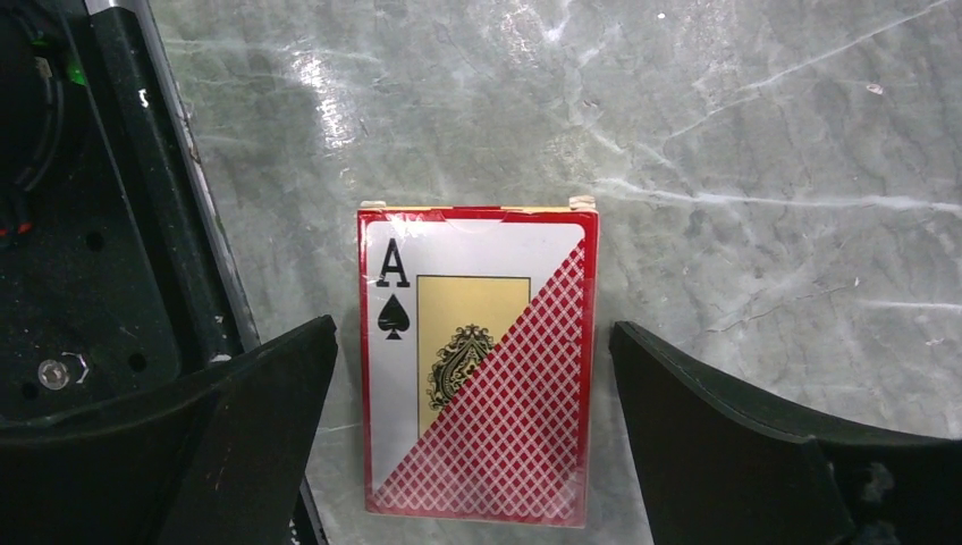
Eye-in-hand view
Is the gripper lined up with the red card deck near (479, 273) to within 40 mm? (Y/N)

Y

